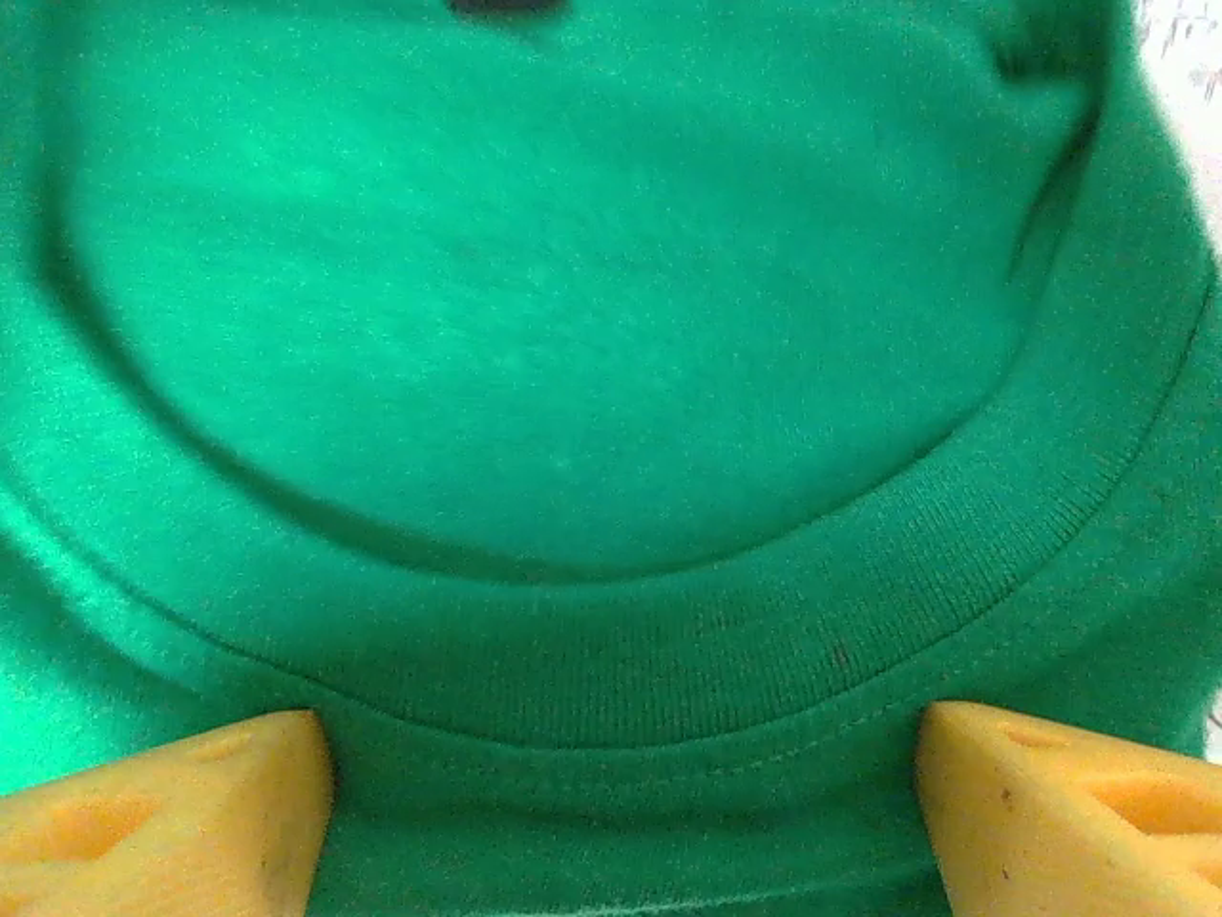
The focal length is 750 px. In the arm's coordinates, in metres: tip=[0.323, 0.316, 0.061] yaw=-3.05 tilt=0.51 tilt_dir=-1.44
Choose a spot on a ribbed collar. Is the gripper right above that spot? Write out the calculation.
Ribbed collar: at (764, 650)
Spot straight below the gripper: (626, 742)
Error right in the picture ≈ 0.018 m
Error up in the picture ≈ 0.011 m
Picture right, in the arm's axes = (cos(yaw), sin(yaw)) = (cos(-3.05), sin(-3.05)) = (-0.996, -0.091)
Picture up, in the arm's axes = (-sin(yaw), cos(yaw)) = (0.091, -0.996)
Move = error right × picture right + error up × picture up = 0.018 × (-0.996, -0.091) + 0.011 × (0.091, -0.996) = (-0.017, -0.013) m
Goal = tip + move = (0.323, 0.316) + (-0.017, -0.013) = (0.306, 0.303) m
Length of the move = √((-0.017)² + (-0.013)²) = 0.021 m
Lined up (within 0.02 m)? 0.021 ≥ 0.02, so no
